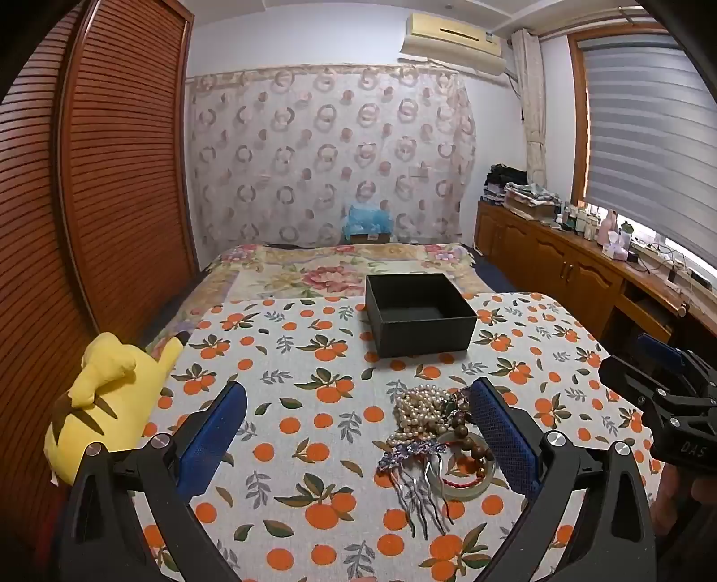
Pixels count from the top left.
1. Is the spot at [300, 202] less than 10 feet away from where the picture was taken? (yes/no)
Yes.
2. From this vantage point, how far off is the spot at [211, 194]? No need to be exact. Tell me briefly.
The camera is 6 feet from the spot at [211, 194].
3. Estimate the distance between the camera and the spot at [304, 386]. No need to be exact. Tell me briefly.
Roughly 1 foot from the viewpoint.
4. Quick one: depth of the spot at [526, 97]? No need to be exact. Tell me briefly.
That's 5 feet.
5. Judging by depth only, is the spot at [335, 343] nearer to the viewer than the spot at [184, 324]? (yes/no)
Yes.
